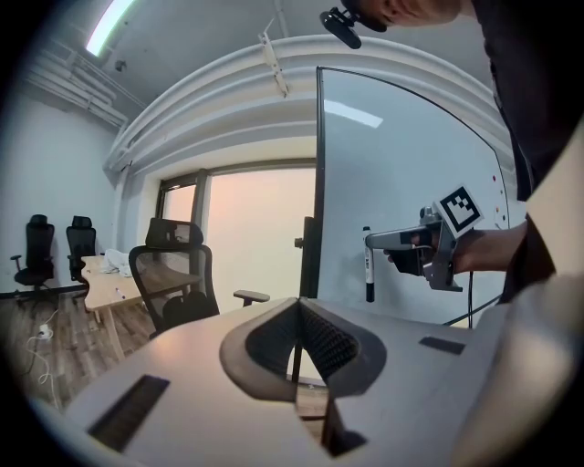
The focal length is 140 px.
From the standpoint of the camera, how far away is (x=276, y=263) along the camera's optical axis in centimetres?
111.1

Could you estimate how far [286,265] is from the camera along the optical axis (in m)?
1.092

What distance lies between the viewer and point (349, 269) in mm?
289

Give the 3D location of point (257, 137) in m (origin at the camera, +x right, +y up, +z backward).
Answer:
(-0.269, 0.695, -0.876)

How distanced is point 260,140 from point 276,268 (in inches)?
39.05

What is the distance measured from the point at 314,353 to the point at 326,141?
386 mm

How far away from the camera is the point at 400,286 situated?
281 mm

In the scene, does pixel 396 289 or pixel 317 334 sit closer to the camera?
pixel 317 334

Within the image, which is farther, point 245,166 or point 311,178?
point 245,166

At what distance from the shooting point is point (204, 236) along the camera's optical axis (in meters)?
1.285

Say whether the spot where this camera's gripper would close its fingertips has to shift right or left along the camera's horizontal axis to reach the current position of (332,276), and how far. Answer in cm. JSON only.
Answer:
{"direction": "right", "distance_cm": 7.6}

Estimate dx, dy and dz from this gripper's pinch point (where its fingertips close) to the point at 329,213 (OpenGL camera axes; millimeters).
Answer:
(69, 93, -185)

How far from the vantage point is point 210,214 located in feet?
4.185

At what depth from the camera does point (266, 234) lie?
1.134m

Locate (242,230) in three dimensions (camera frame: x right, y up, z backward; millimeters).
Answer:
(-467, 15, -1187)

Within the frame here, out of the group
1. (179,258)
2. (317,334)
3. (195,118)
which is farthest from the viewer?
(195,118)

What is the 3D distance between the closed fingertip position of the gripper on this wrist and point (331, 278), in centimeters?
20.2

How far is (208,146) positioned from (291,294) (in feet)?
4.768

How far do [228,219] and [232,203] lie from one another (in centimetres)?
15.1

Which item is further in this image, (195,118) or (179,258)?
(195,118)

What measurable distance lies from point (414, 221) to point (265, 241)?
1014mm

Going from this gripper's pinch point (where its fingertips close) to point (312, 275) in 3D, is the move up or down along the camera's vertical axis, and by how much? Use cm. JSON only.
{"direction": "down", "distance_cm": 3.9}

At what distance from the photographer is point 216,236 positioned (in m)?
1.248

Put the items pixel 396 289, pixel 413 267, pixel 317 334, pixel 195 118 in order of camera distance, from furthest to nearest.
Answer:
1. pixel 195 118
2. pixel 396 289
3. pixel 413 267
4. pixel 317 334

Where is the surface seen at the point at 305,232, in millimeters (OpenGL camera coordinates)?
(22, 0, -287)

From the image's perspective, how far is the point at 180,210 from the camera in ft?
4.498

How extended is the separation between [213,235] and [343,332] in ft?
4.764
